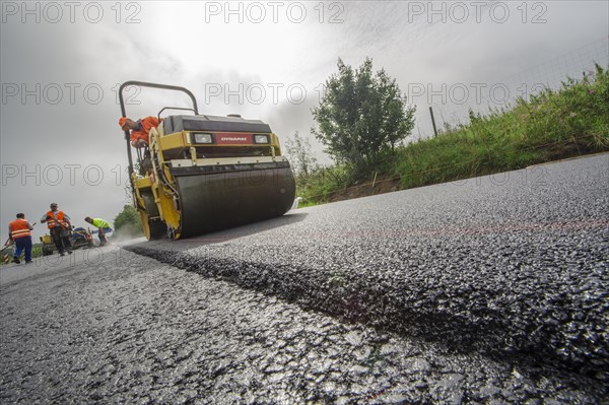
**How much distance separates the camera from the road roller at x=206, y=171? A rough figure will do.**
Roughly 390 cm

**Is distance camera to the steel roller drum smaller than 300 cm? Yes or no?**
No

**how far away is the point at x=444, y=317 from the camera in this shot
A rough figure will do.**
Roughly 146 cm

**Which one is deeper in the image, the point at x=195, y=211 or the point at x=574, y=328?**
The point at x=195, y=211

